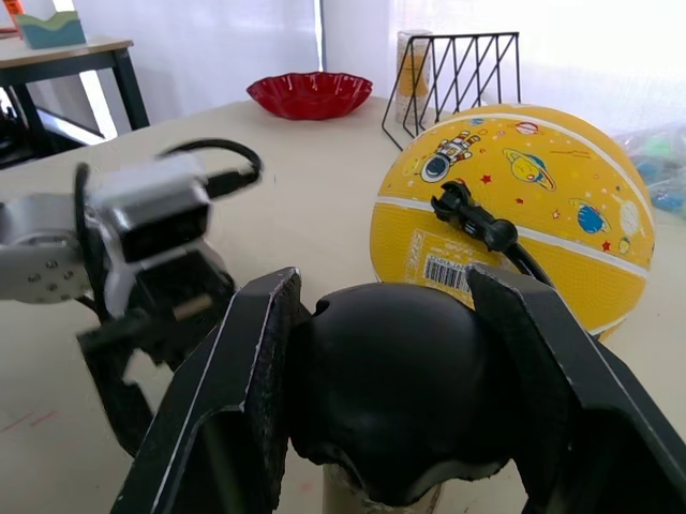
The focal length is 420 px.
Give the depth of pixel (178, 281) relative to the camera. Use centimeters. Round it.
About 22 cm from the camera.
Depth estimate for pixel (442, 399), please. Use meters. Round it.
0.07 m from the camera.
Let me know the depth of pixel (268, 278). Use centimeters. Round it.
9 cm from the camera.
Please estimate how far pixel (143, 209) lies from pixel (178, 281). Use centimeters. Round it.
Just about 4 cm.
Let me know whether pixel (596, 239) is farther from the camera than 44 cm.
no
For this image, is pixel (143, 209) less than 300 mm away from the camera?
yes
